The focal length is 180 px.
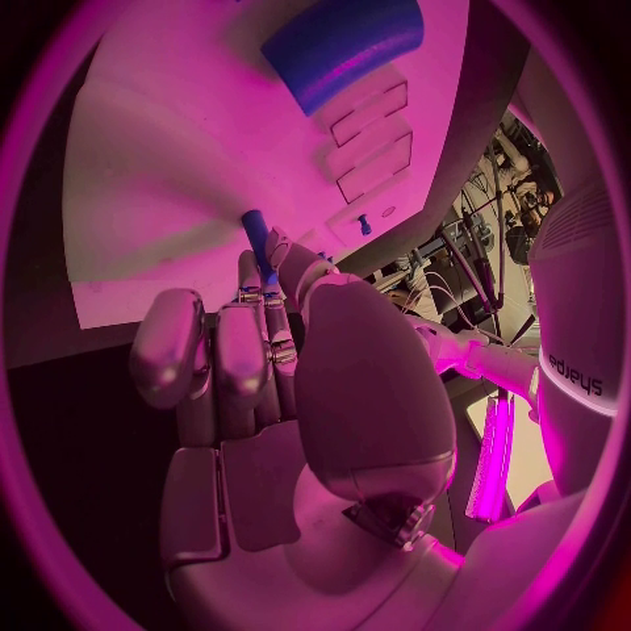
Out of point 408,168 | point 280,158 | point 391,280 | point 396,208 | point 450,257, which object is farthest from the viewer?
point 391,280

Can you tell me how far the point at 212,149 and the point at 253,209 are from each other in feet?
0.20

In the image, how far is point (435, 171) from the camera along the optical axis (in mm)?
178

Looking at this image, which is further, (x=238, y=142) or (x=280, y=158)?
(x=280, y=158)

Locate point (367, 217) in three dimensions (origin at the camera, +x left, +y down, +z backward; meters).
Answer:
(-0.075, -0.103, -0.214)

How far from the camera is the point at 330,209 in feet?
0.59

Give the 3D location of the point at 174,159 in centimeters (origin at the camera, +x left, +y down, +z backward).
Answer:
(7.3, -6.6, -6.3)

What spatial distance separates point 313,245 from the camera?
22.8 centimetres

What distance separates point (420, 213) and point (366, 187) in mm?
256

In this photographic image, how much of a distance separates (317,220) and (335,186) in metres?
0.04

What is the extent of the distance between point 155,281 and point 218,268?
7.0 centimetres

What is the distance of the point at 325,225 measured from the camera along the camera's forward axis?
0.20 metres

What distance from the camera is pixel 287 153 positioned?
9.7 cm

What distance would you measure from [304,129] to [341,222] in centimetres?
12.2

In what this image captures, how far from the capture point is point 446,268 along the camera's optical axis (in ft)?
4.25

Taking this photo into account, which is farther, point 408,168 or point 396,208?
point 396,208

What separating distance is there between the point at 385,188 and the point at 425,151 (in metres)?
0.06

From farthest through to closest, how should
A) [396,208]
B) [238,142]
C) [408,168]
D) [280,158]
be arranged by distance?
[396,208], [408,168], [280,158], [238,142]

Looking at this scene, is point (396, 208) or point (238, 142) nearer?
point (238, 142)

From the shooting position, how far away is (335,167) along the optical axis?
107mm

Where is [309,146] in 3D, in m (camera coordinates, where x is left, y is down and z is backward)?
(0.001, -0.092, -0.099)

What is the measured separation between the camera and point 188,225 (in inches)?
4.20

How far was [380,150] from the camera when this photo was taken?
0.10 meters
